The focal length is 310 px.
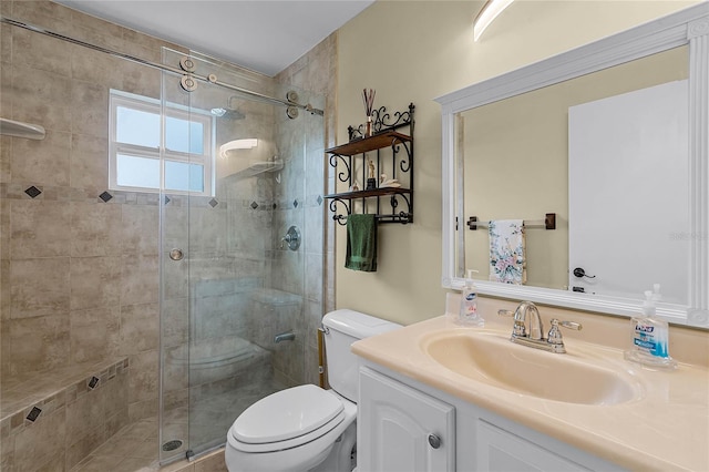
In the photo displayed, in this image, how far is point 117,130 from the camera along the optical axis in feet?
6.62

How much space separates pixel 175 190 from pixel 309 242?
2.59 ft

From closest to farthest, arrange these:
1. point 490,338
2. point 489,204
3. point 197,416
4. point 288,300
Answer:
point 490,338 < point 489,204 < point 197,416 < point 288,300

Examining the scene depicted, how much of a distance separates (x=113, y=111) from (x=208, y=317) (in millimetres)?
1499

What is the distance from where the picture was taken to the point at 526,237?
1.06m

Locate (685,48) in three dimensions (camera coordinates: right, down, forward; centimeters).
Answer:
(84, -48, 79)

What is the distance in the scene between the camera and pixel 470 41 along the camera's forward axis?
1223 millimetres

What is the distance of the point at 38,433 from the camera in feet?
4.75

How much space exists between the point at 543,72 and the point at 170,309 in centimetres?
183

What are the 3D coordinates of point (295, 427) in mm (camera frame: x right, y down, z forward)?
(-229, 738, 1208)

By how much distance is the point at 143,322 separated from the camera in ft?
6.75

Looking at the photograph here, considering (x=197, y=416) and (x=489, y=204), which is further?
(x=197, y=416)

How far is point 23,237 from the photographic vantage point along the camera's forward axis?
5.58 feet

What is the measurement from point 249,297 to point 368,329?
30.5 inches

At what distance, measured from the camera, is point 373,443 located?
862 mm

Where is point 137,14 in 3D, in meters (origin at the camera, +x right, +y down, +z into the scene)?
(-1.26, -1.29, 1.82)

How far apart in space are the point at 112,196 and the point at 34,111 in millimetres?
552

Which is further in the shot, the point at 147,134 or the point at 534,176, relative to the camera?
the point at 147,134

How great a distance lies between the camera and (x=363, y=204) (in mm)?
1666

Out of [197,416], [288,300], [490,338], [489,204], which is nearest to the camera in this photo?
[490,338]

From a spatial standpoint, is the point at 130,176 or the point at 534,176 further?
the point at 130,176

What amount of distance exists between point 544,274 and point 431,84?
895 mm

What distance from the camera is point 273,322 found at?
75.0 inches
